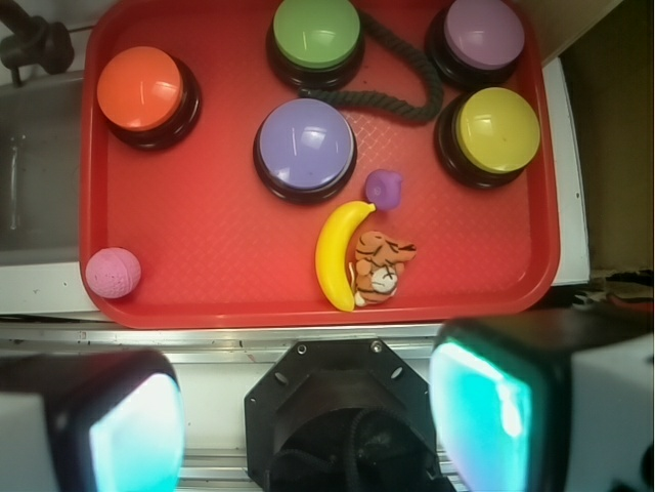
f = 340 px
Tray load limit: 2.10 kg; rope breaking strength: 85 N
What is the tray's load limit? 2.10 kg
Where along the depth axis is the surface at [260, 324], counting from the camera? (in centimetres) around 27.8 cm
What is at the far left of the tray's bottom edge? A pink textured ball
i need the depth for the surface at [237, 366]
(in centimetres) around 28.4 cm
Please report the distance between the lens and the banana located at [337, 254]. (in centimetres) around 27.0 cm
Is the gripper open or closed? The gripper is open, with its two fingers wide apart.
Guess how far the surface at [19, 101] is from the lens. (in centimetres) around 29.3 cm
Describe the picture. A red tray holds five coloured domed buttons, a dark rope, a toy banana, a small tiger figure, a pink ball and a small purple object, with a gripper's two fingers at the bottom edge.
